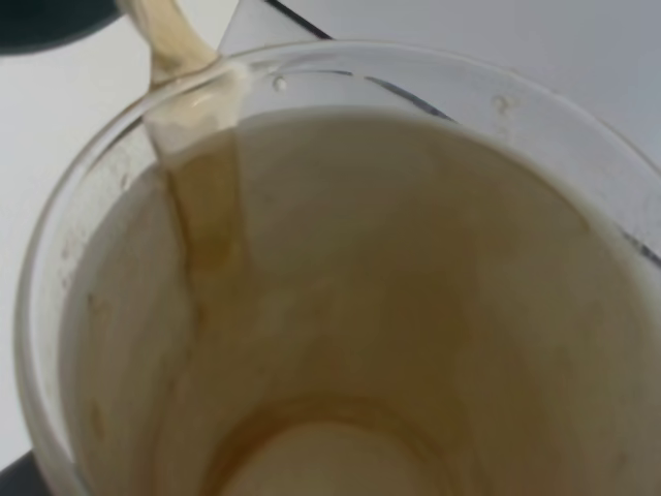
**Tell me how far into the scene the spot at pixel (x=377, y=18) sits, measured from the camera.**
0.346 metres.

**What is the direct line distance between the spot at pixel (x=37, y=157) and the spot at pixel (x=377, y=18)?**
0.204 metres.

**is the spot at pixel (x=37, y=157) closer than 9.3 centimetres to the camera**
Nope.

